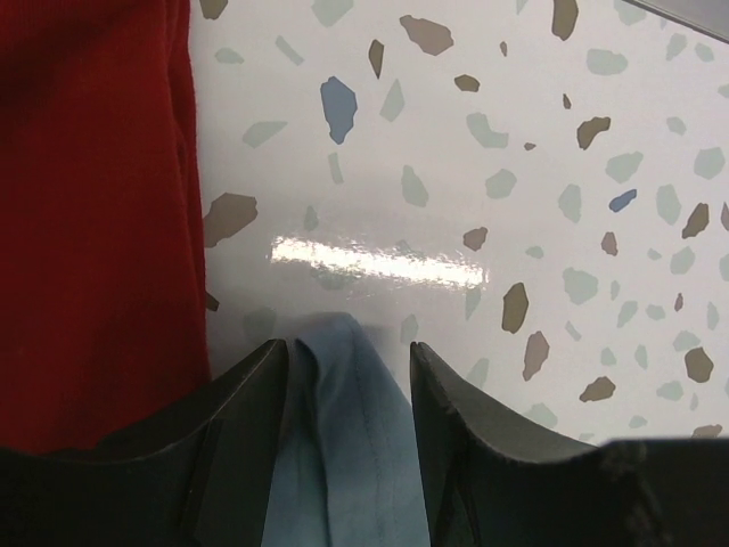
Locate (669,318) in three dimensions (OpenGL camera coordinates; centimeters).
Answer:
(14.0, -1.9, -20.6)

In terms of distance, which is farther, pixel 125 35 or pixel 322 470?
pixel 322 470

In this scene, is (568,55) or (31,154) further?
(568,55)

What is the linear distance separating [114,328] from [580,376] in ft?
0.590

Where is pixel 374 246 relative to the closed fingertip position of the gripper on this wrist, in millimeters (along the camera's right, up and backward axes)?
(9, 35, -12)

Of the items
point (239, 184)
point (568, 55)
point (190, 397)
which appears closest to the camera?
point (190, 397)

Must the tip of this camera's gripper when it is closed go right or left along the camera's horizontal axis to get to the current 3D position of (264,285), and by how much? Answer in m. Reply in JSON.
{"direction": "left", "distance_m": 0.028}

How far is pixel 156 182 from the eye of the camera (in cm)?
11.3

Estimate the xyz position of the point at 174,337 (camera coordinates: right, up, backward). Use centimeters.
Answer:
(-5.3, -1.6, -11.9)

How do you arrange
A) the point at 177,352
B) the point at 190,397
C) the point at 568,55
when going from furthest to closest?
the point at 568,55, the point at 177,352, the point at 190,397

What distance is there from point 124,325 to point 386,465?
0.104 m

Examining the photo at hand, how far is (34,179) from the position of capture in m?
0.104

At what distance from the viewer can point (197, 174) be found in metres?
0.133

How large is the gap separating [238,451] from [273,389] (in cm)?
3.3

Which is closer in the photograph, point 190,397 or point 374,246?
point 190,397

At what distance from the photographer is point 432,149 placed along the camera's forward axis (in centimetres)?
16.4

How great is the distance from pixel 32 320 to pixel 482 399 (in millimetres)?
109

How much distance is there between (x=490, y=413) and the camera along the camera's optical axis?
86 millimetres

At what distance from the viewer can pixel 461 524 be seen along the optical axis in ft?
0.236

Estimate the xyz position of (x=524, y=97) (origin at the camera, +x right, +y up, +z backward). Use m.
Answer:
(0.060, 0.070, -0.173)

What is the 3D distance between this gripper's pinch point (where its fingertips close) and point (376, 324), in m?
0.019

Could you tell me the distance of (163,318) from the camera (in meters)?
0.117

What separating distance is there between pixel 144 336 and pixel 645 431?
219 mm

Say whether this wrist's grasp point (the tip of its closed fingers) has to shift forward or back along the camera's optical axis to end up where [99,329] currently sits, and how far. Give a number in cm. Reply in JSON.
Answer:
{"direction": "back", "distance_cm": 3.6}

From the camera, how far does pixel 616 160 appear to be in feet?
0.621

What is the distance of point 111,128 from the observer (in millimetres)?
107
